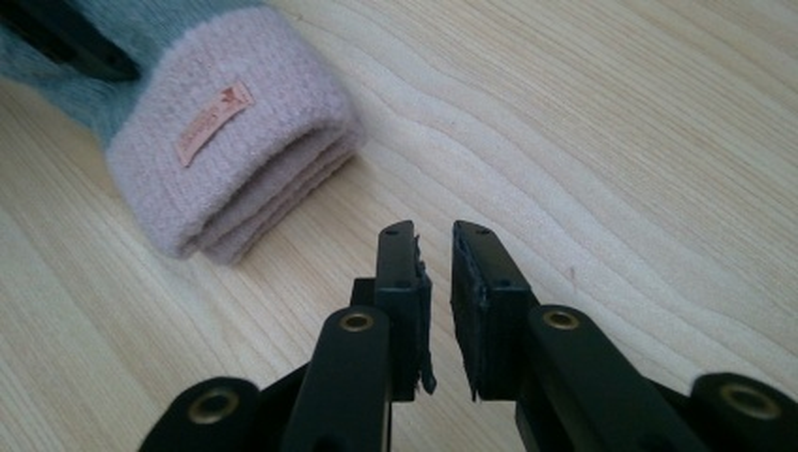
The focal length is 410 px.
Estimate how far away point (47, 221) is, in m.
0.170
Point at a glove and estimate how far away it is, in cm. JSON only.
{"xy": [228, 130], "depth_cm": 13.5}
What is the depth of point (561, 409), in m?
0.056
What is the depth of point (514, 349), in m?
0.074
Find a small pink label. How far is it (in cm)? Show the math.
Pixel: (234, 98)
Endpoints: (178, 153), (245, 90)
Size in pixels = √((245 − 178)² + (153 − 90)²) = 92 px
Actual size ≈ 3.1 cm
Distance from the camera = focal length × actual size ÷ size in pixels = 410 × 3.1 ÷ 92 = 13.8 cm
